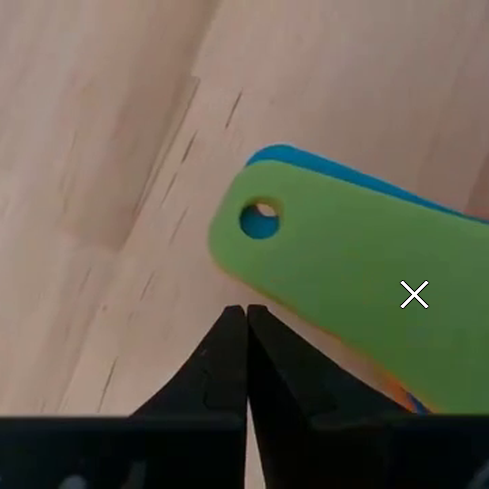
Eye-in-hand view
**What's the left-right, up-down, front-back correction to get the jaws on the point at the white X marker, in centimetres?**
right: 3.5 centimeters, up: 1.3 centimeters, back: 1.0 centimeters

